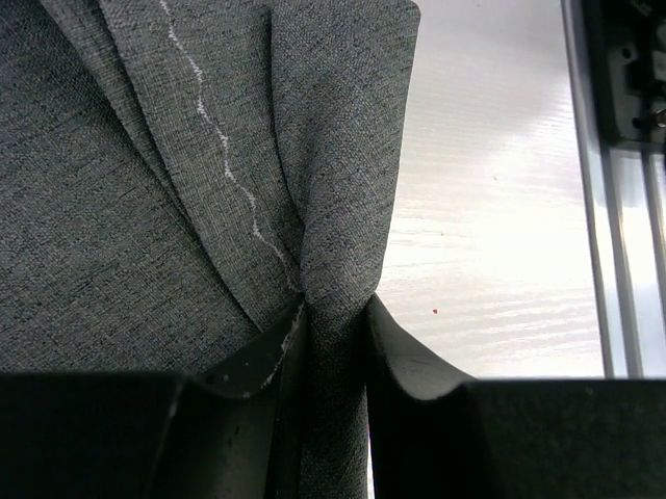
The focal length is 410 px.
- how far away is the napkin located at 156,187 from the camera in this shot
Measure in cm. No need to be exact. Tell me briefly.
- From where the picture was taken, the napkin located at 156,187 is about 15 cm away.
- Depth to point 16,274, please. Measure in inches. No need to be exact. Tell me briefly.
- Point 16,274 lies at roughly 5 in from the camera.
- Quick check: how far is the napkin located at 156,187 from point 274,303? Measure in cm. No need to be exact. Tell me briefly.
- Measured in 3D, the distance from the napkin located at 156,187 to point 274,303 is 6 cm.
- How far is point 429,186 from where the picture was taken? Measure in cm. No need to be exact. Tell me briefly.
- Point 429,186 appears at a camera distance of 18 cm.
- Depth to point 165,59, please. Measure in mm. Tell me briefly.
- In this image, the depth of point 165,59 is roughly 140 mm.
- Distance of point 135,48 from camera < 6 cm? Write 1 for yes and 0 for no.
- 0
